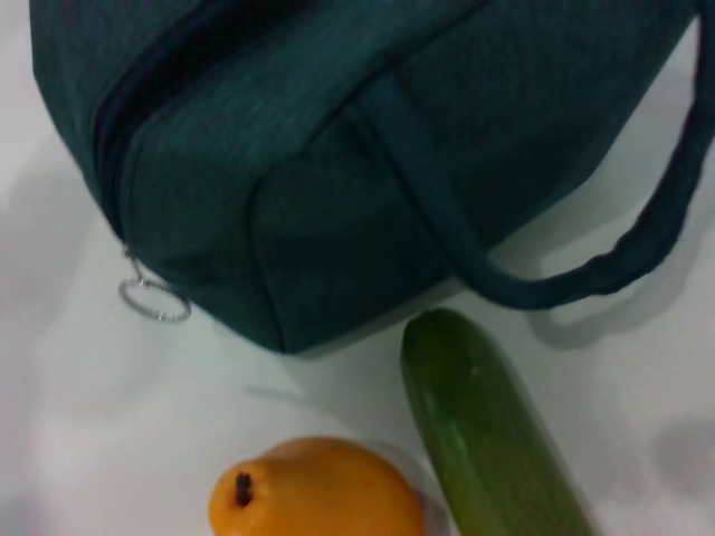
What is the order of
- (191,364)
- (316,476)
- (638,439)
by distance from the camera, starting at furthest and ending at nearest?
(191,364) > (638,439) > (316,476)

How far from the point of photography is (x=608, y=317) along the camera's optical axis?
318mm

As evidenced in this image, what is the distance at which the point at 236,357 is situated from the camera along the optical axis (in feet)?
1.161

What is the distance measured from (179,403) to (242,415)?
0.036 meters

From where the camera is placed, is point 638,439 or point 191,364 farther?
point 191,364

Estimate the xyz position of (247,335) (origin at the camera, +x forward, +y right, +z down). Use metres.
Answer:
(0.320, -0.056, 0.031)

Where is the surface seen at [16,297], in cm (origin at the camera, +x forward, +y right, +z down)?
(39.9, -20.4, 1.6)

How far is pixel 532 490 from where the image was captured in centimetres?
25.4

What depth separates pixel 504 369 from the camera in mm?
292

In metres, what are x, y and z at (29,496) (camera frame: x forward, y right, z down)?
(0.338, -0.166, 0.112)

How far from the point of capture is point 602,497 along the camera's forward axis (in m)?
0.284

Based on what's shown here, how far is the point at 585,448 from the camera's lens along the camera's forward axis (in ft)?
0.963

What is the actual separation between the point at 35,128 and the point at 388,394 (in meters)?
0.313

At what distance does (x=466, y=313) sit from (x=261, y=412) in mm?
113

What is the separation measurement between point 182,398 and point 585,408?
0.197 meters

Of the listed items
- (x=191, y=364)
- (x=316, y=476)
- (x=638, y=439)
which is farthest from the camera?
(x=191, y=364)

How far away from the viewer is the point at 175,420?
34.4 centimetres

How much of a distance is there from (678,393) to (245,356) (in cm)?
20.7

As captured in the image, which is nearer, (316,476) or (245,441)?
(316,476)

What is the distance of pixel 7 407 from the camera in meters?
0.364

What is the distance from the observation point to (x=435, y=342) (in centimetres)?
28.8

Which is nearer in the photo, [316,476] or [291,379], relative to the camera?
[316,476]

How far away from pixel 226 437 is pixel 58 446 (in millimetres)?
89
